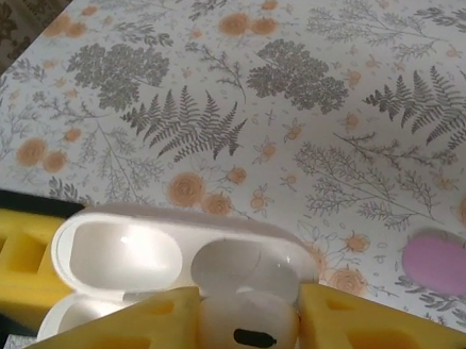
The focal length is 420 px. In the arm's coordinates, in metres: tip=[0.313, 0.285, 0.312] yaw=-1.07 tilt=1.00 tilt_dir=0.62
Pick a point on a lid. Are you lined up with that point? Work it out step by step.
Lid: at (119, 251)
Spot straight below the gripper: (249, 305)
Error right in the picture ≈ -0.027 m
Error up in the picture ≈ 0.011 m
Picture right, in the arm's axes = (cos(yaw), sin(yaw)) = (cos(-1.07), sin(-1.07)) = (0.480, -0.877)
Picture up, in the arm's axes = (-sin(yaw), cos(yaw)) = (0.877, 0.480)
Move = error right × picture right + error up × picture up = -0.027 × (0.480, -0.877) + 0.011 × (0.877, 0.480) = (-0.003, 0.029) m
Target = tip + move = (0.313, 0.285) + (-0.003, 0.029) = (0.310, 0.314) m
Distance to move = √((-0.003)² + 0.029²) = 0.029 m
Lined up (within 0.02 m)? 0.029 ≥ 0.02, so no
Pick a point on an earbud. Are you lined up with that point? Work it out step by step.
Earbud: at (249, 326)
Spot straight below the gripper: (249, 305)
Error right in the picture ≈ 0.002 m
Error up in the picture ≈ -0.005 m
Picture right, in the arm's axes = (cos(yaw), sin(yaw)) = (cos(-1.07), sin(-1.07)) = (0.480, -0.877)
Picture up, in the arm's axes = (-sin(yaw), cos(yaw)) = (0.877, 0.480)
Move = error right × picture right + error up × picture up = 0.002 × (0.480, -0.877) + (-0.005) × (0.877, 0.480) = (-0.003, -0.004) m
Target = tip + move = (0.313, 0.285) + (-0.003, -0.004) = (0.310, 0.281) m
Distance to move = √((-0.003)² + (-0.004)²) = 0.005 m
Lined up (within 0.02 m)? 0.005 < 0.02, so yes
